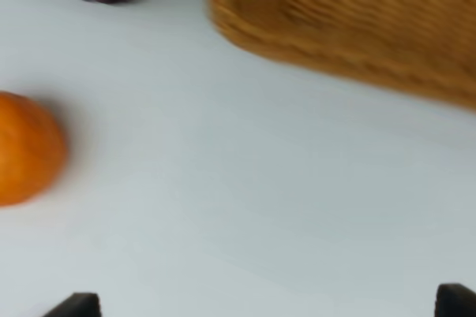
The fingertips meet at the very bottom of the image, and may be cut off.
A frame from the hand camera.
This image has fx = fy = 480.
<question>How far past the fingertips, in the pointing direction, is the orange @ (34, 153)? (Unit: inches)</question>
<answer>6.8 inches ahead.</answer>
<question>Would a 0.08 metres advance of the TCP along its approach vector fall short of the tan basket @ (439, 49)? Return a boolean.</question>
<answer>true</answer>
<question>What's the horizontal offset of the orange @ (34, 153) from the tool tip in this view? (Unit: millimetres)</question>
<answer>It's 125 millimetres left.</answer>
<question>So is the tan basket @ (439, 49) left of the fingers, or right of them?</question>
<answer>Hmm, right.</answer>
